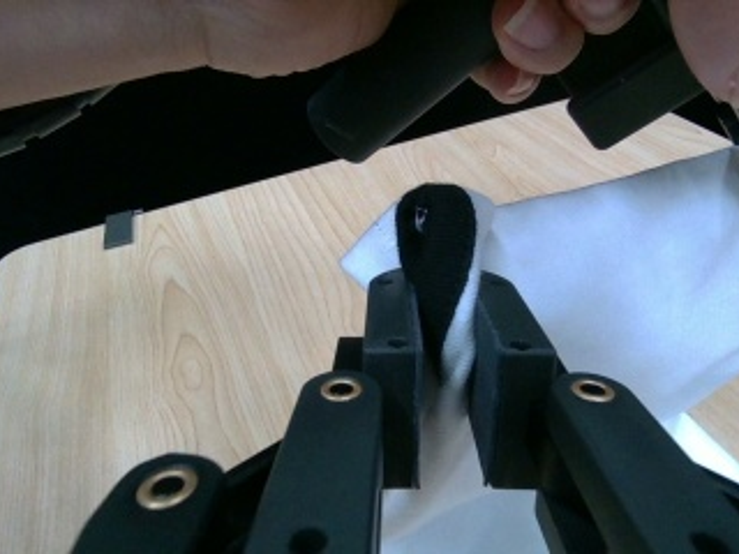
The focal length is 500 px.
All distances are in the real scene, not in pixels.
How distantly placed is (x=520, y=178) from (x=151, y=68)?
14.40 inches

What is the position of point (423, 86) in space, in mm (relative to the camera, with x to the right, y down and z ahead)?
(14, -48, 125)

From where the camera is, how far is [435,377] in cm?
9.4

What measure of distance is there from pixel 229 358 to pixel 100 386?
7.4 cm

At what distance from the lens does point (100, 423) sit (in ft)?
0.891

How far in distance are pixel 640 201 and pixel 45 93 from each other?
5.79 inches

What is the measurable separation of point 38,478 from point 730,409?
346 mm

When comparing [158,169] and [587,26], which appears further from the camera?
[158,169]

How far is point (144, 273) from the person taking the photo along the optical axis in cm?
36.3

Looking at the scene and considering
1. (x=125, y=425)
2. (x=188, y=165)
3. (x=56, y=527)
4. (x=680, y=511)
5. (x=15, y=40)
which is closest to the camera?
(x=680, y=511)

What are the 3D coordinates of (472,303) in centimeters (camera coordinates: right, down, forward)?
(2.0, 0.5, 9.5)

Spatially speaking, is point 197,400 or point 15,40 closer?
point 15,40

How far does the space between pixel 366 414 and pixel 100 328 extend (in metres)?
0.313

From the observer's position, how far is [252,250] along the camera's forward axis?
37.1 centimetres

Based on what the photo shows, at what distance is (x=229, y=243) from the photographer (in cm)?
38.0

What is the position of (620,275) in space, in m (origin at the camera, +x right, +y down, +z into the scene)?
(0.071, 0.000, 0.139)

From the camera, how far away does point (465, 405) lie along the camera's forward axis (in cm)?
9.4

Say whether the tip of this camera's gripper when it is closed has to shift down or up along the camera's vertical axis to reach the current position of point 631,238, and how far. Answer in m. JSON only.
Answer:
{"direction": "up", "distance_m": 0.020}

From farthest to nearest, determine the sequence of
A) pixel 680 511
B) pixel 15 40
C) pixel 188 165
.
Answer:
pixel 188 165 → pixel 15 40 → pixel 680 511

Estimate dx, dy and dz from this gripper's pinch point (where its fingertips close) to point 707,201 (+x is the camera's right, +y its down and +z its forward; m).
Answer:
(0.089, -0.031, 0.035)

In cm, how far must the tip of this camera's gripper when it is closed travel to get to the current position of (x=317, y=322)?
20.6

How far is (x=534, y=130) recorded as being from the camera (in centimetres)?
47.4

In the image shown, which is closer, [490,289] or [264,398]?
[490,289]

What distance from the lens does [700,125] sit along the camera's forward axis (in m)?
0.489

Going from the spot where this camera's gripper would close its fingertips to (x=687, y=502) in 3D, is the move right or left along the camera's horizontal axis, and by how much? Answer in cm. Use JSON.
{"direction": "right", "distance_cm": 1.9}

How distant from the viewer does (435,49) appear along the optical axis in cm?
11.8

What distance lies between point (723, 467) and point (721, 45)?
0.678 feet
